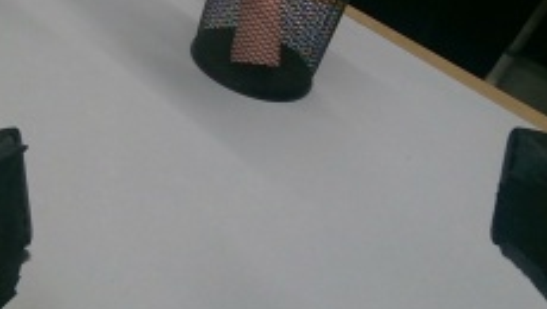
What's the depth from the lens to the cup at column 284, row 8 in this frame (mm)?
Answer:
279 mm
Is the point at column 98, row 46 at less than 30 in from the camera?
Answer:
yep
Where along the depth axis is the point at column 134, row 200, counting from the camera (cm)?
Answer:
20.9 cm
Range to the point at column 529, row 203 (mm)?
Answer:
85 mm
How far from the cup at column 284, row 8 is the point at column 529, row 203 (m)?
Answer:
0.215 m
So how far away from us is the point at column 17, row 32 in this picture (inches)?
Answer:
10.8 in
